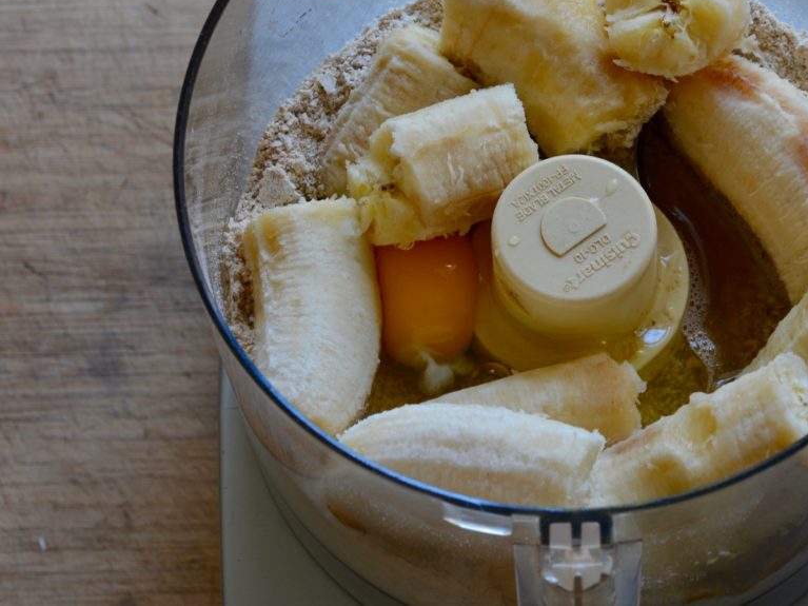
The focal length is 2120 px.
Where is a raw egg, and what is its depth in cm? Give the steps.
Position in the image: (428, 299)
Edge pixels: (419, 368), (434, 239)
Size in pixels = √((434 − 419)² + (368 − 239)²) = 130 px
Physical size ≈ 3.8 cm
Distance = focal length × physical size ÷ size in pixels = 2120 × 3.8 ÷ 130 = 62.0 cm
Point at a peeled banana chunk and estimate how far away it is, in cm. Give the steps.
Position in the image: (481, 452)
Edge pixels: (346, 432), (591, 467)
Size in pixels = √((591 − 346)² + (467 − 432)²) = 247 px
Physical size ≈ 6.7 cm
Distance = focal length × physical size ÷ size in pixels = 2120 × 6.7 ÷ 247 = 57.5 cm
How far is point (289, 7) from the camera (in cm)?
70.1
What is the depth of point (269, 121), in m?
0.695
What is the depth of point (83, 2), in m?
0.768
